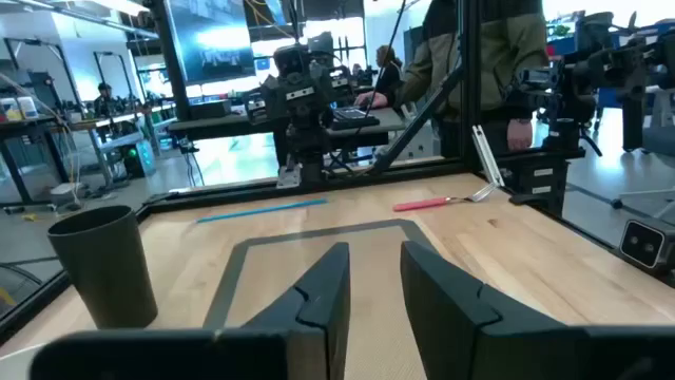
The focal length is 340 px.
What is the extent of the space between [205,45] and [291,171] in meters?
0.701

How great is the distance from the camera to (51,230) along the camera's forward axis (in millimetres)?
339

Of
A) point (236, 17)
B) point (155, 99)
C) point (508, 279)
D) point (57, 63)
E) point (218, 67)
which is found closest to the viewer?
point (508, 279)

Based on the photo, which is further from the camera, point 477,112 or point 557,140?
point 557,140

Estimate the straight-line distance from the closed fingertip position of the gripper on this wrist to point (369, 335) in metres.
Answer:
0.255

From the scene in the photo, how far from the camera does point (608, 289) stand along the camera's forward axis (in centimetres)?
35.6

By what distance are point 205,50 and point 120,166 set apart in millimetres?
4288

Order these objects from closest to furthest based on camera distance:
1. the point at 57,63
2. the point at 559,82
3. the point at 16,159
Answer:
the point at 559,82 < the point at 16,159 < the point at 57,63

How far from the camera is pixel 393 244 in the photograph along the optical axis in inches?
19.76

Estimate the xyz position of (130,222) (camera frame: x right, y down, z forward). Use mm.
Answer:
(-222, 30, 359)

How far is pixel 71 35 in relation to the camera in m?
4.321

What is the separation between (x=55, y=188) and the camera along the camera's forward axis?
3.953 m

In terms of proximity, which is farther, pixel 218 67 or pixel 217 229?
pixel 218 67

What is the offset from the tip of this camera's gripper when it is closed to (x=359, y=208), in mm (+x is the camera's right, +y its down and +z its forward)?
(25, 9, 537)

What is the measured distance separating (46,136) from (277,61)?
4.601m

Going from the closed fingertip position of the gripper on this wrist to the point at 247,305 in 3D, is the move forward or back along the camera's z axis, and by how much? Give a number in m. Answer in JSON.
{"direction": "forward", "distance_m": 0.291}

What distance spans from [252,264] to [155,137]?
17.712 ft

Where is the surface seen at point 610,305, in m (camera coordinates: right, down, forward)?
(0.267, 0.111, 0.334)

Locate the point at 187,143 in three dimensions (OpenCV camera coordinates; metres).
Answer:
(-0.557, -0.184, 1.239)

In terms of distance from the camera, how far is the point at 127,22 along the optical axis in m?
4.734

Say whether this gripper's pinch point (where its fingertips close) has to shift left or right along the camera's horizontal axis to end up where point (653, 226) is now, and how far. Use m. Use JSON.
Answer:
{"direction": "right", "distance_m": 0.330}

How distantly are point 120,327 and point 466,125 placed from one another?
0.713m

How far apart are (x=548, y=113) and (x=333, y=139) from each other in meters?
0.587

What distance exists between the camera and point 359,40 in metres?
4.175

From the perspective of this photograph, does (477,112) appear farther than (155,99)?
No

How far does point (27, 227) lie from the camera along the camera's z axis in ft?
11.523

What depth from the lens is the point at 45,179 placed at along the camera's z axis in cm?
409.7
